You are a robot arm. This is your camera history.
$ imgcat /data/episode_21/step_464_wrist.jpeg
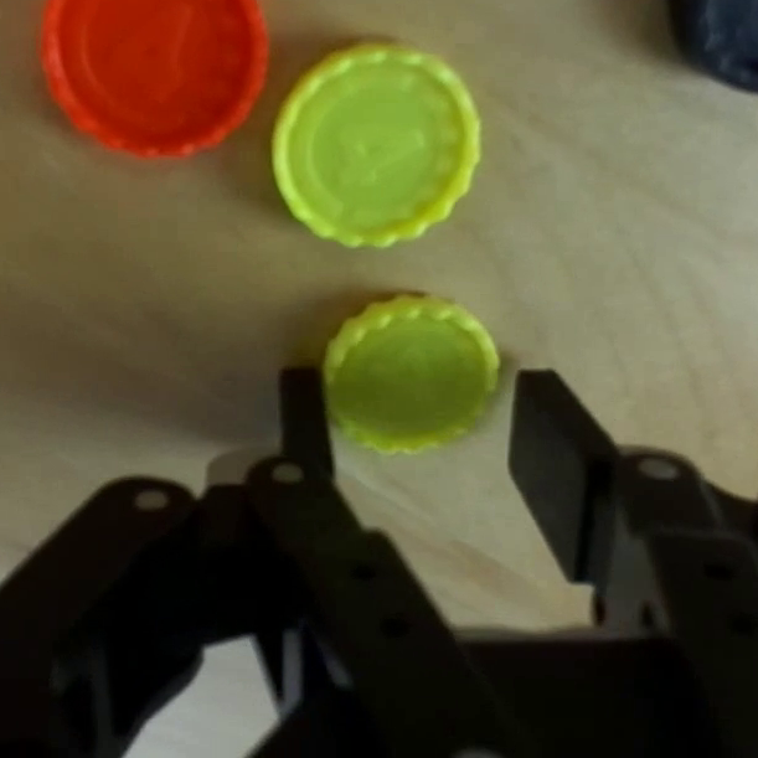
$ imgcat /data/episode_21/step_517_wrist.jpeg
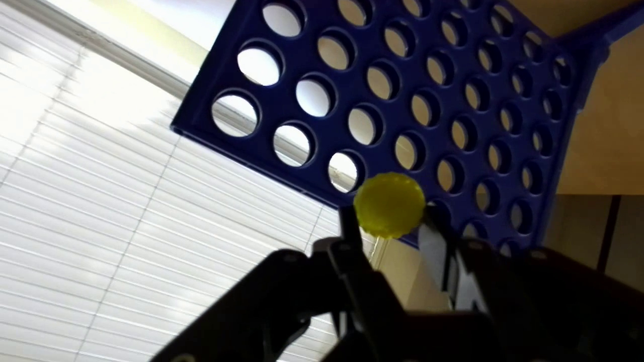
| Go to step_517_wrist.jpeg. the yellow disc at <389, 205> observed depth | 159 mm |
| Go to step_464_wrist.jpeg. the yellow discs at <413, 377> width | 32 mm |
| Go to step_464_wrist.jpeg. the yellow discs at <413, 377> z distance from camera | 165 mm |
